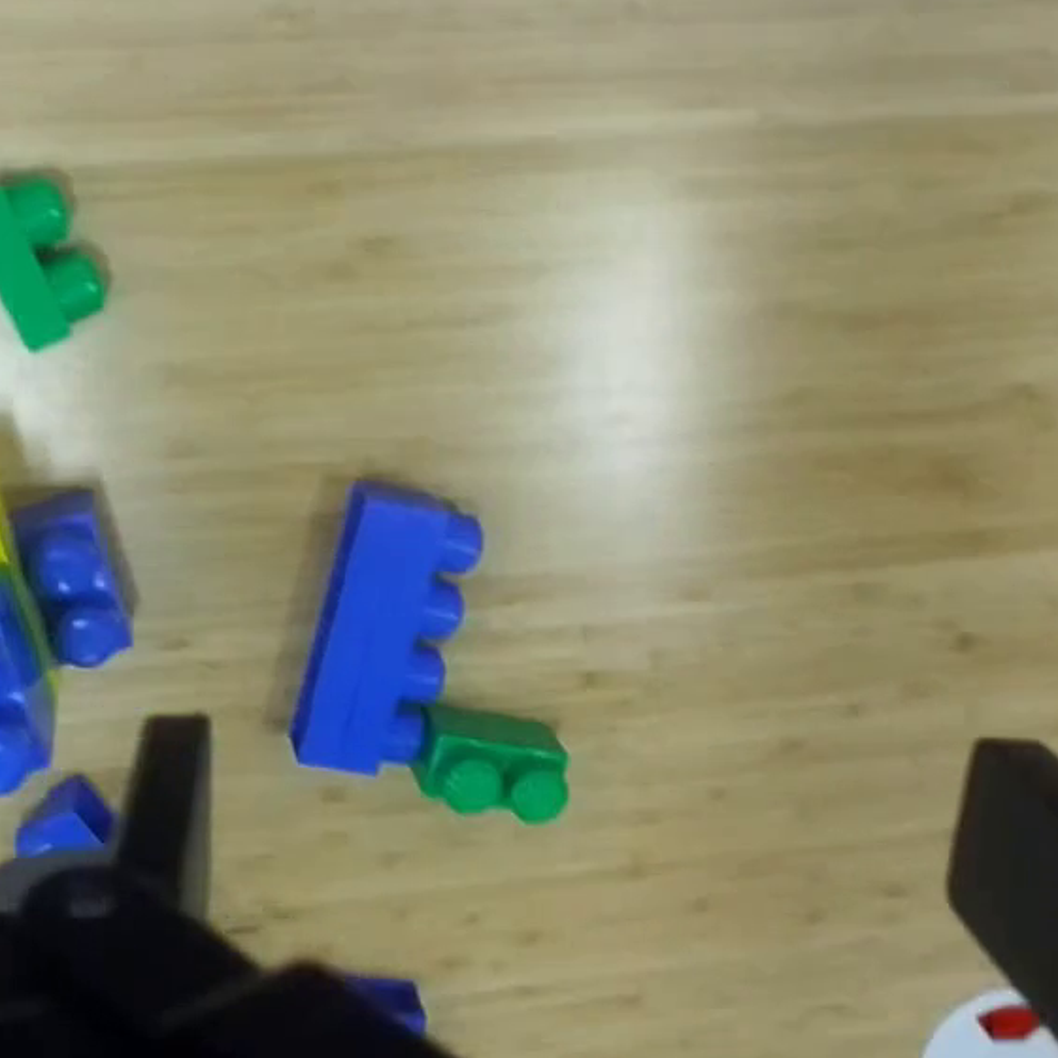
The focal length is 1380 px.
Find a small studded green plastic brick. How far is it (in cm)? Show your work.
Position in the image: (493, 766)
Opposite edges: (425, 754), (565, 778)
Apparent size = √((565 - 425)² + (778 - 754)²) = 142 px
Real size ≈ 6.3 cm
Distance = focal length · real size / apparent size = 1380 · 6.3 / 142 = 61.2 cm
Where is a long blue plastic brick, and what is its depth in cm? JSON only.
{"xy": [361, 628], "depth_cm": 60.0}
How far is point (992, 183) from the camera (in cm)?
60.6
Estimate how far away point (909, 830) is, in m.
0.714
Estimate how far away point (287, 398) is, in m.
0.594
